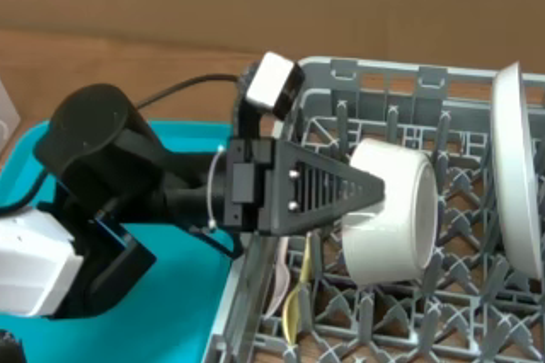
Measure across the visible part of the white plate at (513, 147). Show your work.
Physical size ≈ 15.6 cm
Opposite edges: (503, 70), (525, 273)
Size in the image = √((525 - 503)² + (273 - 70)²) = 204 px
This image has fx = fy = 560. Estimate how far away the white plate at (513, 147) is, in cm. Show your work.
Distance from the camera = focal length × physical size / size in the image = 560 × 15.6 / 204 = 42.8 cm
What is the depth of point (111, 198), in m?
0.380
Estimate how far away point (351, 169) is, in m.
0.379
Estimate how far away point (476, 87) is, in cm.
58.6
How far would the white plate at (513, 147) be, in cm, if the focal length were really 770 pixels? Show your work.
Distance from the camera = focal length × physical size / size in the image = 770 × 15.6 / 204 = 58.9 cm
